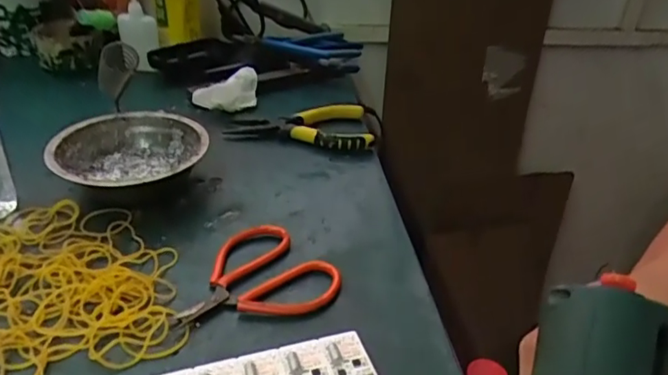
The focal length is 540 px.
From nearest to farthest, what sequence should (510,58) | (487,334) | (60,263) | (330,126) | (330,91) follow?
(60,263)
(330,126)
(330,91)
(510,58)
(487,334)

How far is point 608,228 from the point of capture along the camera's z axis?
3.177ft

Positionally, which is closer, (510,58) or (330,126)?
(330,126)

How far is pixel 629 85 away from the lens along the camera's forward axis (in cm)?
83.3

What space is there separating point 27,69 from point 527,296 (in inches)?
34.08

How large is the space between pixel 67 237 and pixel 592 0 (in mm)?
707

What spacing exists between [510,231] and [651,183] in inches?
10.86

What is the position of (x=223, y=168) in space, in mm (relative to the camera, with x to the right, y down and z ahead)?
(-99, -17, 487)

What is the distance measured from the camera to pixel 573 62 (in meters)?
0.74

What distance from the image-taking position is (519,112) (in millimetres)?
837

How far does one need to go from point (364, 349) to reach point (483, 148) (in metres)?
0.64

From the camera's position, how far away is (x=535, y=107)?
78.7cm

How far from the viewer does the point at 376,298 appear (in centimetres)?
37.2

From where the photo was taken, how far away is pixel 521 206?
0.90 m

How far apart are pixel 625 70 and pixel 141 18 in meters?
0.69

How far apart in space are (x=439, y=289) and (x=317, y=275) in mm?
584

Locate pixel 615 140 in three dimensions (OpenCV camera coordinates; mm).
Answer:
(463, -77, 888)

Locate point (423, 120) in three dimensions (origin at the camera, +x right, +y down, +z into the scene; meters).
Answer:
(0.128, -0.096, 0.771)

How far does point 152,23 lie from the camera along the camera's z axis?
0.64 meters

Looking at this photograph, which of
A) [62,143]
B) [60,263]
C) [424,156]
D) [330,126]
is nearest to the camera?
[60,263]

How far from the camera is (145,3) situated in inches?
27.26

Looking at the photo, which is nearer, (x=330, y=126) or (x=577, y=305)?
(x=577, y=305)

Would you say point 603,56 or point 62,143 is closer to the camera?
point 62,143
